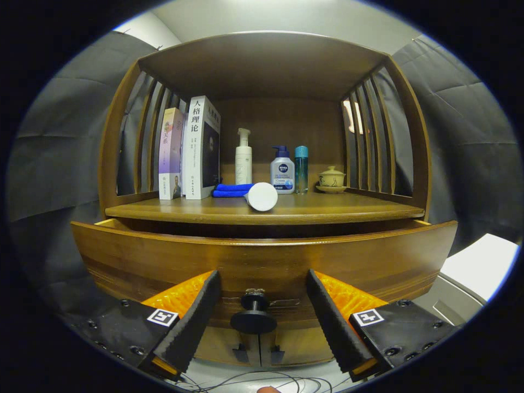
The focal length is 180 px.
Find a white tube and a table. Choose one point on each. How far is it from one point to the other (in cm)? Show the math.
White tube: at (261, 196), depth ≈ 21.8 cm
Table: at (339, 210), depth ≈ 23.7 cm
Gap in the image plane ≈ 11.0 cm
Depth gap = 23.7 − 21.8 = 1.9 cm
Distance = √(gap in the image plane² + depth gap²) = √(11.0² + 1.9²) = 11.2 cm
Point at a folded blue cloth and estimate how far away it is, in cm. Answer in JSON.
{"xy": [232, 190], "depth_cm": 38.1}
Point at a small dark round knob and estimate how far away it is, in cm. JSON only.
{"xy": [254, 319], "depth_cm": 10.6}
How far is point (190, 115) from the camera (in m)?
0.314
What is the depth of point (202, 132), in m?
0.329
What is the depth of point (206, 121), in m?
0.344
